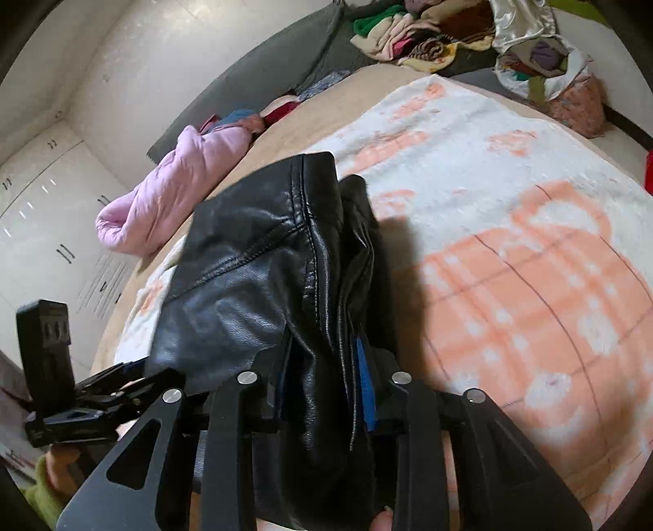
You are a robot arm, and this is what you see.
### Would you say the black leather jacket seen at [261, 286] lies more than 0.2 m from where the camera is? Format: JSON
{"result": false}

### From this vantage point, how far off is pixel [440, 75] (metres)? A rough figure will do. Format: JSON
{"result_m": 0.88}

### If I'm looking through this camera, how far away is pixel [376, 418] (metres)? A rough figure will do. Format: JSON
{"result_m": 0.06}

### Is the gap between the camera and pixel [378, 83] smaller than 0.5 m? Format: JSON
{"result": false}

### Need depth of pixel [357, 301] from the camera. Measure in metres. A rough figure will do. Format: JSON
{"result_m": 0.13}

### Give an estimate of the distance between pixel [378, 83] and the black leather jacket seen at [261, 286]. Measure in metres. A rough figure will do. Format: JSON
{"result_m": 0.88}

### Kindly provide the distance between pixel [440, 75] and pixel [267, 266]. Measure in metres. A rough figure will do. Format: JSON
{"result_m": 1.37}

